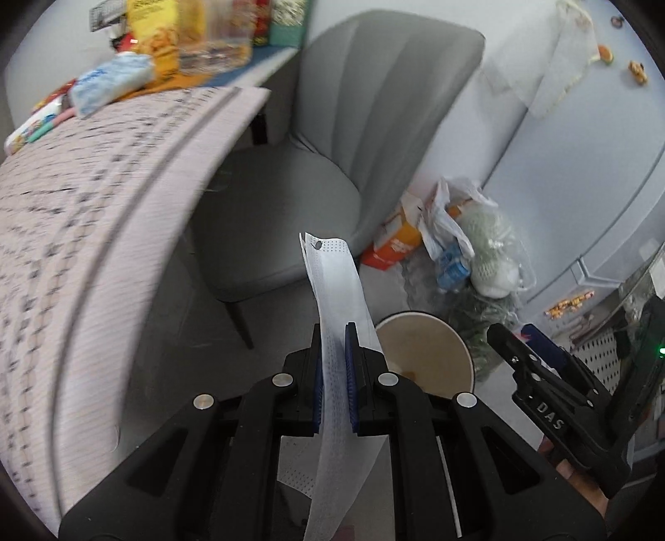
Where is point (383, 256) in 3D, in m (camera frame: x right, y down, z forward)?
(0.195, -0.039, 0.960)

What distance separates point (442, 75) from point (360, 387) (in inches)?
16.23

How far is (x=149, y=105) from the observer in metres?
0.193

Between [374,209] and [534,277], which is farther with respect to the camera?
[534,277]

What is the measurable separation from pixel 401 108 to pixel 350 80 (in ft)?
0.686

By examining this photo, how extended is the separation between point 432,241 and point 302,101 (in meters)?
0.592

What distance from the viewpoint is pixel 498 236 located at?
1.972 ft

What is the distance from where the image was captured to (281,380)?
0.251 feet

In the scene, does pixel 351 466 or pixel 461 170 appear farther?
pixel 461 170

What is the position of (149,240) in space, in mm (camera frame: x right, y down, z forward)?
(-96, -14, 109)

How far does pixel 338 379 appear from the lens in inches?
4.61

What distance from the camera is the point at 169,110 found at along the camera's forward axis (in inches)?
7.21

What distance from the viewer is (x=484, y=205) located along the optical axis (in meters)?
0.653

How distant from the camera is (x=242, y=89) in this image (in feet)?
0.729

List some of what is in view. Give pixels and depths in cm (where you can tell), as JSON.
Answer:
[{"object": "patterned cloth", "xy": [83, 217]}, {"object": "white fridge", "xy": [582, 167]}, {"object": "white face mask", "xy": [337, 283]}, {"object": "round beige bin", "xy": [424, 350], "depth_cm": 53.3}]

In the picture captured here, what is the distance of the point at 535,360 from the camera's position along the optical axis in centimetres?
12.3

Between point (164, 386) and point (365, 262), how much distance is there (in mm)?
890

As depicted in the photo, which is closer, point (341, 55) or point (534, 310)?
point (341, 55)
